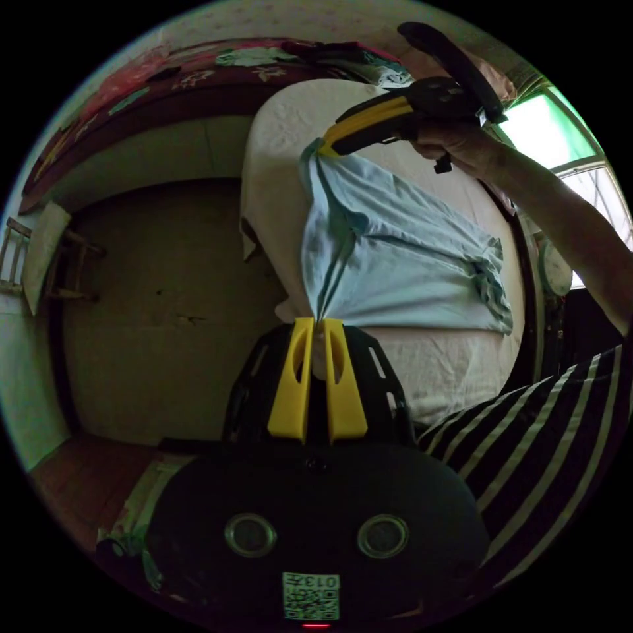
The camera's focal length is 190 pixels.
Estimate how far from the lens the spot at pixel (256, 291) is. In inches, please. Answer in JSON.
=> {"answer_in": 39.9}
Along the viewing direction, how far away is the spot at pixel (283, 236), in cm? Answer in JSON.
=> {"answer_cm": 20.3}
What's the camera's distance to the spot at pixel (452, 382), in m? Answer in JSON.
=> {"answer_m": 0.292}
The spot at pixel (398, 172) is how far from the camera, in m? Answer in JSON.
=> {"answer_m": 0.268}
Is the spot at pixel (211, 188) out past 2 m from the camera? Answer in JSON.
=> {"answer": false}
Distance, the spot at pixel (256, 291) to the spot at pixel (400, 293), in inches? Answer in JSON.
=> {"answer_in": 36.0}
